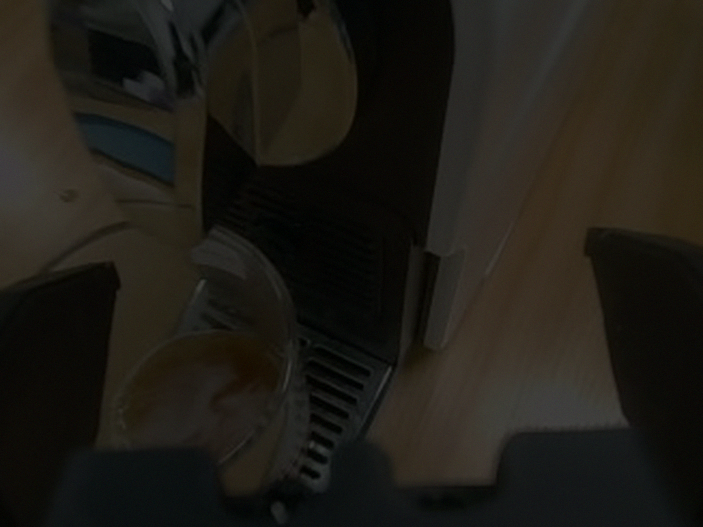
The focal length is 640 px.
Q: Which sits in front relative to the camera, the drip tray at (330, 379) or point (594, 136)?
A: drip tray at (330, 379)
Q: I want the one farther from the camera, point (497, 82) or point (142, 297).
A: point (142, 297)
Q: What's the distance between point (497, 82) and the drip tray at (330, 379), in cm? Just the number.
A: 14
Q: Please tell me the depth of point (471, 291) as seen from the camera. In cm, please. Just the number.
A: 25
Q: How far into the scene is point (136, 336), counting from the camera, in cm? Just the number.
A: 27
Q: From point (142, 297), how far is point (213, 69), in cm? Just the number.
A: 19
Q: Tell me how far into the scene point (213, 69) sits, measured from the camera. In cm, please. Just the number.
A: 10
